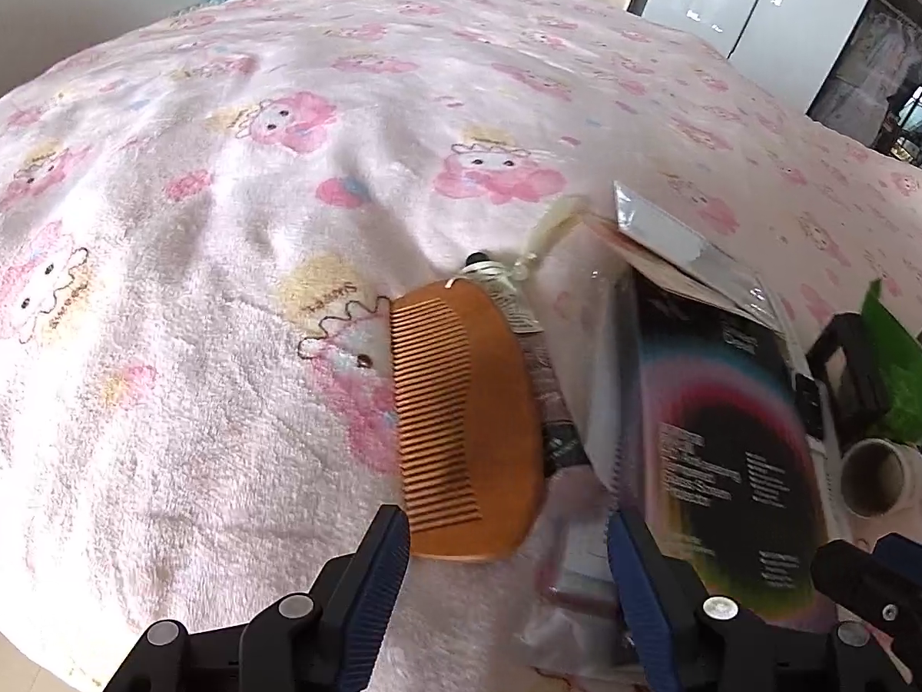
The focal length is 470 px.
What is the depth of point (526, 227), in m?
0.26
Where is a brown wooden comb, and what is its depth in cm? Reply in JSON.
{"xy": [467, 410], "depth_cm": 16.5}
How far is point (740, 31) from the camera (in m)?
1.27
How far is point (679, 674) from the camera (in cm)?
6.1
